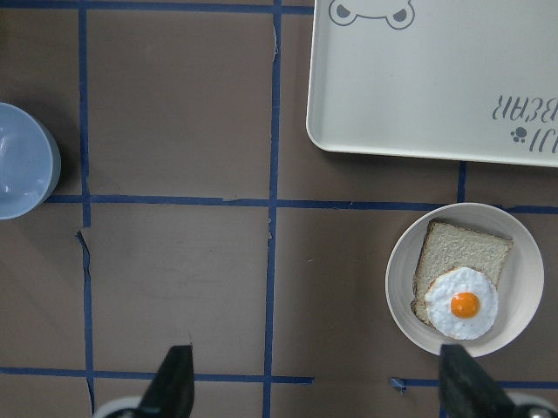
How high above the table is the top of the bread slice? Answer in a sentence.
It reaches 2.2 centimetres.
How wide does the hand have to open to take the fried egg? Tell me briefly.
About 8.9 centimetres, judging by the image.
